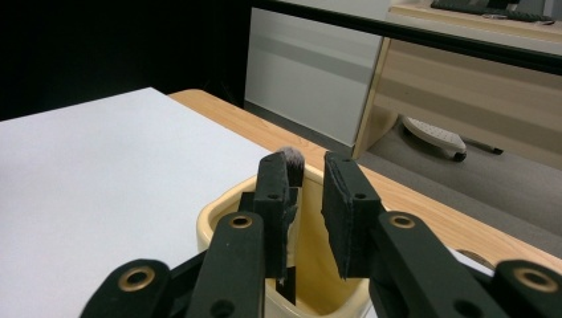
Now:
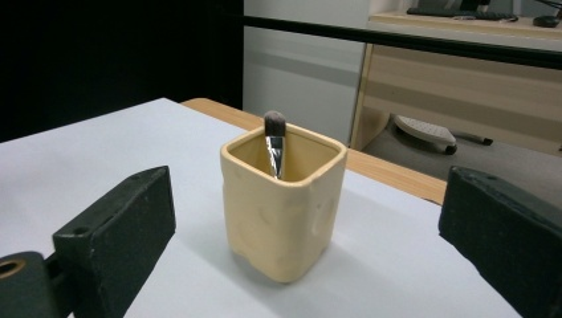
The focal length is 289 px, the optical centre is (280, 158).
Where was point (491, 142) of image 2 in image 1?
[501, 152]
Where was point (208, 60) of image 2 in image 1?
[210, 42]
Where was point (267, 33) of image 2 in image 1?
[276, 18]
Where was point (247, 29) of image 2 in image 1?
[254, 12]
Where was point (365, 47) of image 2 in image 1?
[381, 40]
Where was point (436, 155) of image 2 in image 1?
[444, 161]
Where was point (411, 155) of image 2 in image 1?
[418, 159]
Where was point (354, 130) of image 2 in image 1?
[361, 130]
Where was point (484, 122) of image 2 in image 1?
[503, 133]
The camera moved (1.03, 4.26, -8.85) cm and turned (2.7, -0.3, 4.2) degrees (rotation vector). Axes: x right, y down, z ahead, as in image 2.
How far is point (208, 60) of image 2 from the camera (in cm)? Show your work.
Same point in image 1: (210, 42)
Lens distortion: small
With the camera's turn undone = (210, 42) rotated by (-2.7, 0.3, -4.2) degrees = (205, 63)
Disparity in x = 205 - 208 = -3 px, too small to triangulate
Depth: about 141.1 cm
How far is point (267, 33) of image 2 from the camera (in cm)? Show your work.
Same point in image 1: (276, 18)
Lens distortion: small
With the camera's turn undone = (276, 18) rotated by (-2.7, 0.3, -4.2) degrees = (268, 35)
Disparity in y = 35 - 33 = 2 px, too small to triangulate
Depth: about 162.1 cm
